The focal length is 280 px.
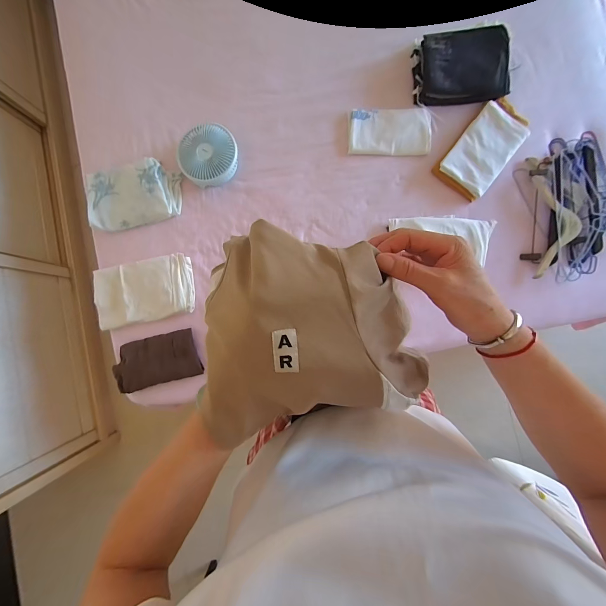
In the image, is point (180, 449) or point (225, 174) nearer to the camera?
point (180, 449)

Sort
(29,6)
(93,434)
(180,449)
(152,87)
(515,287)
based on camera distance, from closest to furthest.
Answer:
(180,449), (515,287), (152,87), (93,434), (29,6)

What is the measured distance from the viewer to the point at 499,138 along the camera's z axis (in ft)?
2.70

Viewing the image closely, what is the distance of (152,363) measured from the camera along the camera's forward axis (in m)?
0.88

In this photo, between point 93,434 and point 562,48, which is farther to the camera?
point 93,434

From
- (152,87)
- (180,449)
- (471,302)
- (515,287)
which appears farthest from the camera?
(152,87)

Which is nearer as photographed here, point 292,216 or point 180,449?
point 180,449

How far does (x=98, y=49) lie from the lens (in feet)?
3.10

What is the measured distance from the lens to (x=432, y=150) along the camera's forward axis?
0.86 meters

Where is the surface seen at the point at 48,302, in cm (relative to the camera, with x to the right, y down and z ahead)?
(-103.4, -0.1, 115.0)

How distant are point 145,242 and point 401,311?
33.65 inches

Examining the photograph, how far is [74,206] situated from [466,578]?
1.82 meters

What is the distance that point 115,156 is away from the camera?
2.949ft

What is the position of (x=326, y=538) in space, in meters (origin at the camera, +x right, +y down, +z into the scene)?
(0.015, 0.150, 0.180)

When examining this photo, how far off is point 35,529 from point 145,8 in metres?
2.17

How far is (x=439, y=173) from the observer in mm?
850

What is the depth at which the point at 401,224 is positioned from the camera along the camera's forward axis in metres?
0.85

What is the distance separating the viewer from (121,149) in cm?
91.2

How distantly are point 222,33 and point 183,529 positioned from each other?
4.302 feet

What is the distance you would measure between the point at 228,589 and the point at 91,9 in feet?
5.04

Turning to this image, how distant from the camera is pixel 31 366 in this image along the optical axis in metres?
1.03

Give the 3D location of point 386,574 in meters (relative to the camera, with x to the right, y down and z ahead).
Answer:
(0.048, 0.157, 0.164)

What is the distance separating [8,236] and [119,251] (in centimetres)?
58.2
